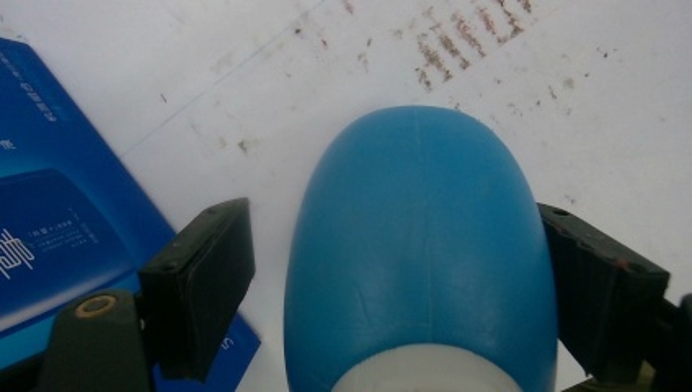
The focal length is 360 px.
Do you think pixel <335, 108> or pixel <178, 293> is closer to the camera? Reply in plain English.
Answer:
The closer one is pixel <178, 293>.
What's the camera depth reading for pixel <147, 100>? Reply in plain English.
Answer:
Looks like 218 mm.
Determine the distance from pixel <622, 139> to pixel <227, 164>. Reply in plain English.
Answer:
Around 236 mm, point to point.
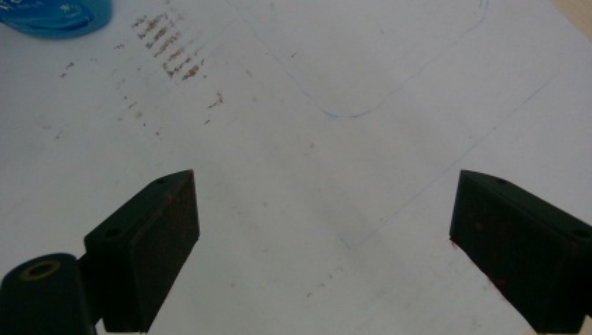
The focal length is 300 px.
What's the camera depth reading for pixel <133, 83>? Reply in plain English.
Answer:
Looks like 286 mm.
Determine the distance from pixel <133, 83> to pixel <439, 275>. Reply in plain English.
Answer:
Around 323 mm, point to point.
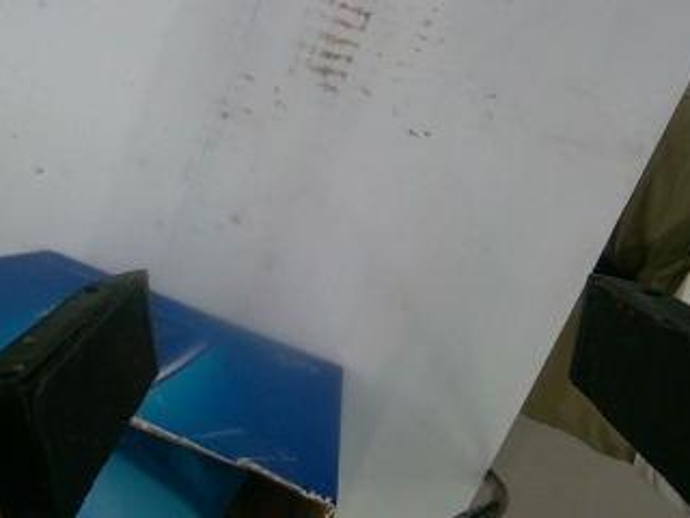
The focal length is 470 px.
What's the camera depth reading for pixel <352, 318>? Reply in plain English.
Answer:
Looks like 350 mm.
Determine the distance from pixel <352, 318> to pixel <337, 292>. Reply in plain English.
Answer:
Around 22 mm, point to point.
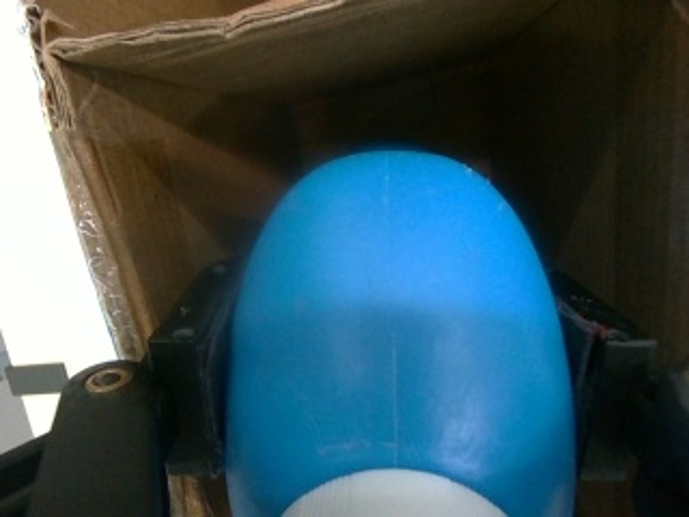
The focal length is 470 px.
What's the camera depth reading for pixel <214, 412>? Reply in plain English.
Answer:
Looks like 70 mm.
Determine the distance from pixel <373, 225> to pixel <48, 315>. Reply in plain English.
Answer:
Around 295 mm, point to point.
